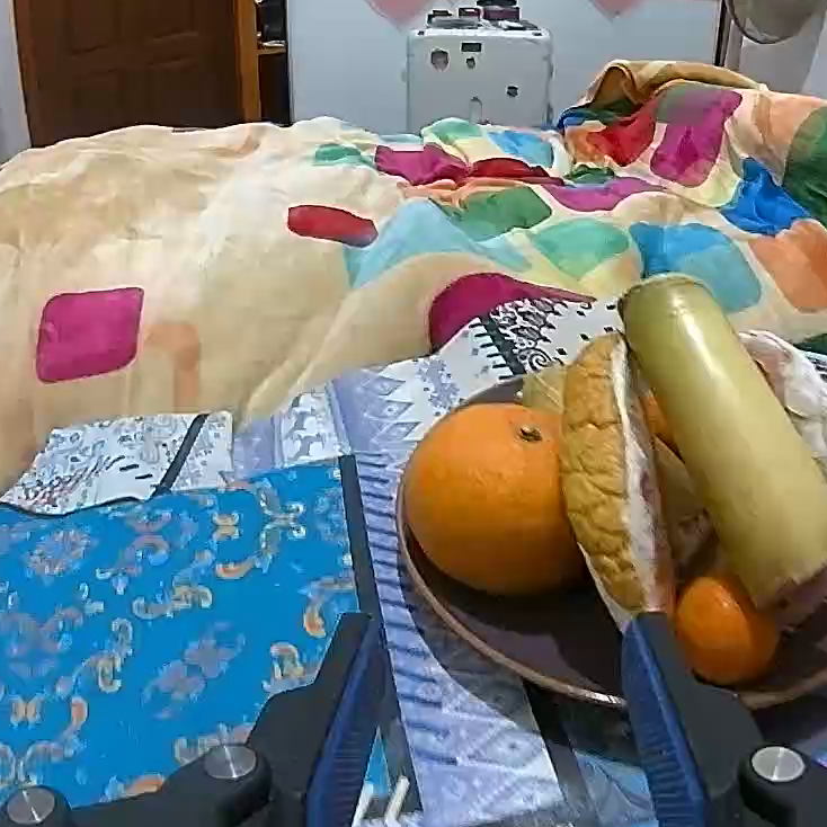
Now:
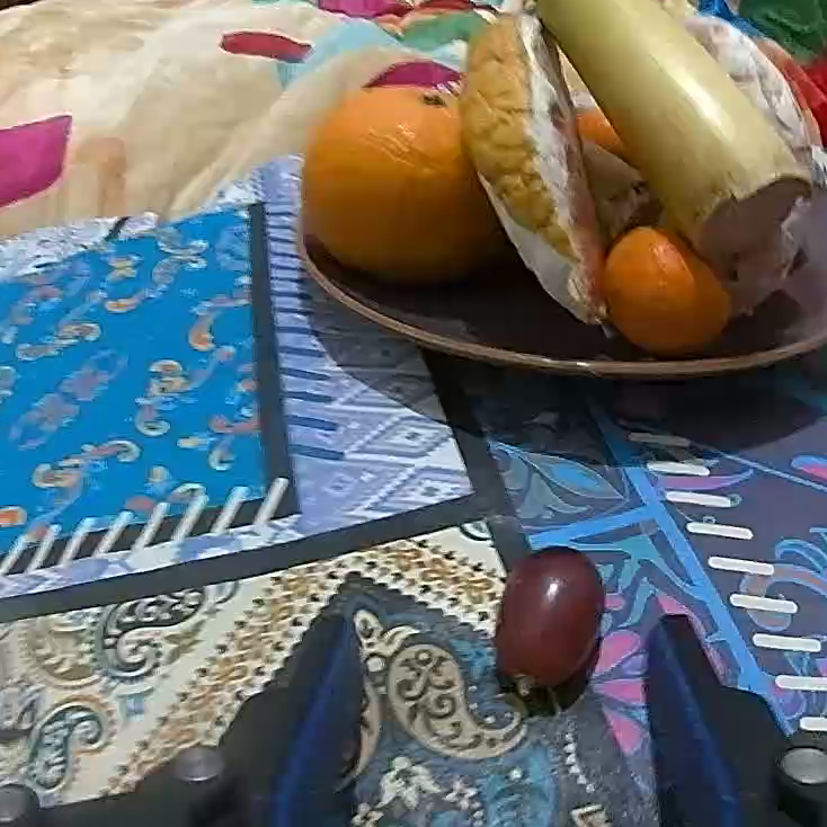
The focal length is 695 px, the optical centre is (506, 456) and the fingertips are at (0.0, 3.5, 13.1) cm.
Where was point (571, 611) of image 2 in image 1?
out of view
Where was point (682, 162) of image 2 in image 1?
[751, 535]
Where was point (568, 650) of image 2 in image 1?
out of view
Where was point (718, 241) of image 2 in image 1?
[774, 598]
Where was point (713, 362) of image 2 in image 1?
[763, 695]
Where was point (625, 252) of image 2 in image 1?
[695, 603]
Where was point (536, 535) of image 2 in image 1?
out of view
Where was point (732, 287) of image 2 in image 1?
[781, 617]
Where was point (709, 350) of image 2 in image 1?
[759, 682]
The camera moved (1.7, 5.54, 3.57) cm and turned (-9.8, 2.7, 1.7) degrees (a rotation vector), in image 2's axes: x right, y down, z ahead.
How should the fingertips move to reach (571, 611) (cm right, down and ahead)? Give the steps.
In image 1: out of view, so can't triangulate
Depth by eye: about 11.6 cm
Right of the camera = (x - centre x) * depth / focal length = (571 - 506) * 11.6 / 695 = 1.1 cm
Down from the camera = (y - centre y) * depth / focal length = (611 - 456) * 11.6 / 695 = 2.6 cm
From the fingertips = (right, down, depth) - fingertips = (1.1, 2.6, 11.6) - (0.0, 3.5, 13.1) = (1.1, -0.9, -1.5) cm
If I closed now, would that point be between the fingertips? maybe
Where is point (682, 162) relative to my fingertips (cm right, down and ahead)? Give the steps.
In image 1: (751, 535)
Lens distortion: too large to triangulate
Depth by eye: about 14.2 cm
Right of the camera: about 3.9 cm
Down from the camera: about -6.6 cm
From the fingertips = (right, down, depth) - fingertips = (3.9, -6.6, 14.2) - (0.0, 3.5, 13.1) = (3.9, -10.1, 1.1) cm
If I closed now, would that point be between the fingertips? no
